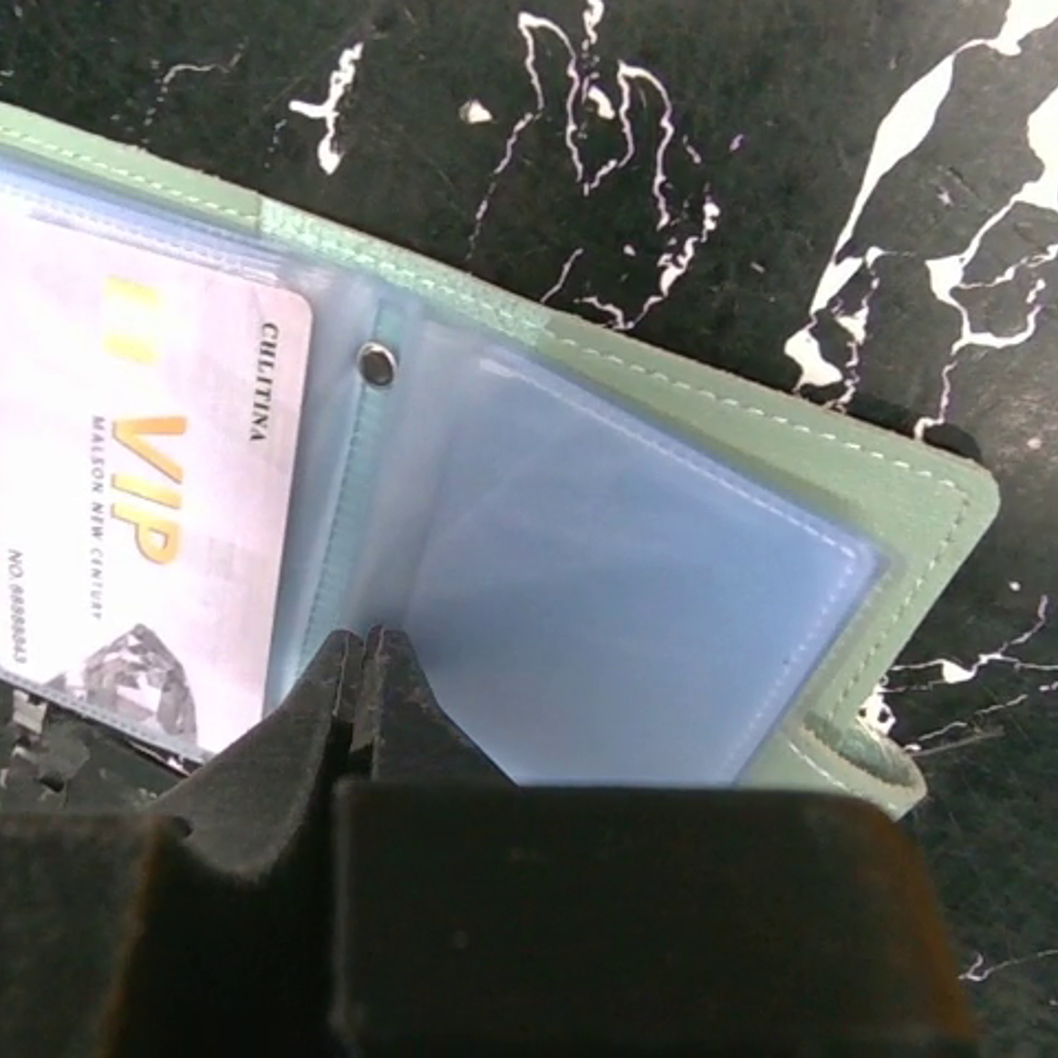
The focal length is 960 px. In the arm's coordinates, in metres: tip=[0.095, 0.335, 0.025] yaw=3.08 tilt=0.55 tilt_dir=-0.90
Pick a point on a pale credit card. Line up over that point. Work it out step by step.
Pale credit card: pixel (135, 351)
Spot straight below the gripper: (392, 615)
Error right in the picture ≈ -0.037 m
Error up in the picture ≈ 0.044 m
Picture right, in the arm's axes = (cos(yaw), sin(yaw)) = (cos(3.08), sin(3.08)) = (-0.998, 0.062)
Picture up, in the arm's axes = (-sin(yaw), cos(yaw)) = (-0.062, -0.998)
Move = error right × picture right + error up × picture up = -0.037 × (-0.998, 0.062) + 0.044 × (-0.062, -0.998) = (0.034, -0.046) m
Target = tip + move = (0.095, 0.335) + (0.034, -0.046) = (0.129, 0.289) m
Distance to move = √(0.034² + (-0.046)²) = 0.057 m
Lined up before moving (within 0.02 m)? 0.057 ≥ 0.02, so no
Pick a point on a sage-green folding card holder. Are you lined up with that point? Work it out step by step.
Sage-green folding card holder: pixel (739, 486)
Spot straight below the gripper: (392, 615)
Error right in the picture ≈ 0.050 m
Error up in the picture ≈ 0.033 m
Picture right, in the arm's axes = (cos(yaw), sin(yaw)) = (cos(3.08), sin(3.08)) = (-0.998, 0.062)
Picture up, in the arm's axes = (-sin(yaw), cos(yaw)) = (-0.062, -0.998)
Move = error right × picture right + error up × picture up = 0.050 × (-0.998, 0.062) + 0.033 × (-0.062, -0.998) = (-0.052, -0.030) m
Target = tip + move = (0.095, 0.335) + (-0.052, -0.030) = (0.043, 0.305) m
Distance to move = √((-0.052)² + (-0.030)²) = 0.060 m
Lined up (within 0.02 m)? 0.060 ≥ 0.02, so no
